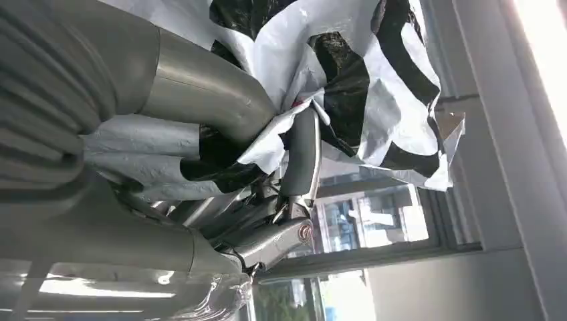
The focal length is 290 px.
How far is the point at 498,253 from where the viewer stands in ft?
7.770

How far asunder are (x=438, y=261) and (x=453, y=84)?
156.9 centimetres

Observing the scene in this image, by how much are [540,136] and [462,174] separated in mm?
652

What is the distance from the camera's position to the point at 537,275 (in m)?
2.137

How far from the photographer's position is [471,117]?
267.5cm

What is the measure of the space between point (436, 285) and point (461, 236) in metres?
0.470

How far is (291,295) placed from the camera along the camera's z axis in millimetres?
2535

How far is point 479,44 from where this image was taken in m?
2.540

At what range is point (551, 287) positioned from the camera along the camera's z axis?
2103mm

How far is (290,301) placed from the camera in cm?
253.2

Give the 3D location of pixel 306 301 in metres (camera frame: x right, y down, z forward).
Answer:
(0.188, 1.217, 2.518)

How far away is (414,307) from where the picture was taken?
7.613 ft

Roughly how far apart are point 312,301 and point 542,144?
2.329 m

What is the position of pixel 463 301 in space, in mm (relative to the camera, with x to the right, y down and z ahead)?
(1427, 1113, 2297)

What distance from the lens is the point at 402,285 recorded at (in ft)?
7.797

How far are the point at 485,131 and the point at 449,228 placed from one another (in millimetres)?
962

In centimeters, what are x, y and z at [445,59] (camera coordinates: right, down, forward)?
(148.3, -95.6, 265.3)

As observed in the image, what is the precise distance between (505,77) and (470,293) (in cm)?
186.1
